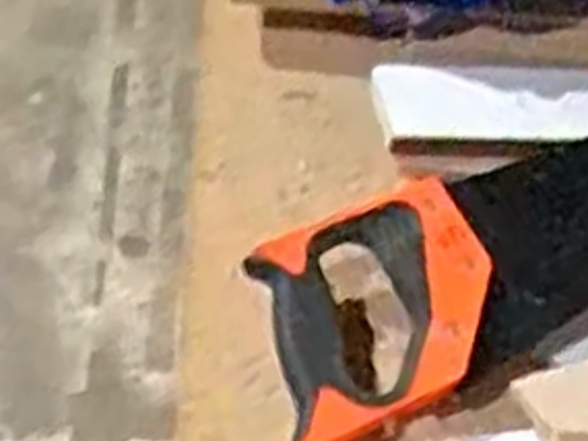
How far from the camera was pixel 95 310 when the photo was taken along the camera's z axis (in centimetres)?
172.3

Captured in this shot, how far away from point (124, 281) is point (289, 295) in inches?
40.72

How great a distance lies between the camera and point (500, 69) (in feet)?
2.769

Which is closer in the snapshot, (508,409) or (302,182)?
(508,409)

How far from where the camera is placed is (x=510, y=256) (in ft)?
2.563

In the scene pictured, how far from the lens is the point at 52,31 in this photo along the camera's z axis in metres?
1.962

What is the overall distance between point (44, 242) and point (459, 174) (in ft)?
3.467

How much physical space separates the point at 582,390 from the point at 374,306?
12.7cm

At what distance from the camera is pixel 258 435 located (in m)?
0.713

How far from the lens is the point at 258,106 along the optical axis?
0.859 m

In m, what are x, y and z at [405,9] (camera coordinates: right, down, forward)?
(0.070, -0.133, 0.861)

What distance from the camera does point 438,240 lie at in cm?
74.6

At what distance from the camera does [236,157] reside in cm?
83.0

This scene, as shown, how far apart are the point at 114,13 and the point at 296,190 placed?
4.184 feet

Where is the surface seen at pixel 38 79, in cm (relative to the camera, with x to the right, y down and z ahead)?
(-35.9, -19.7, 189.0)

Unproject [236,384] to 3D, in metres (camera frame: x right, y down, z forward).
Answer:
(-0.031, 0.087, 0.734)

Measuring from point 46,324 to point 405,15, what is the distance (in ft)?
3.169

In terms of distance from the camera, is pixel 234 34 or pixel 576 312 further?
pixel 234 34

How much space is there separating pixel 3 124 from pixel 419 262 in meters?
1.227

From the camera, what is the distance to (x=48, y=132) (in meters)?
1.865
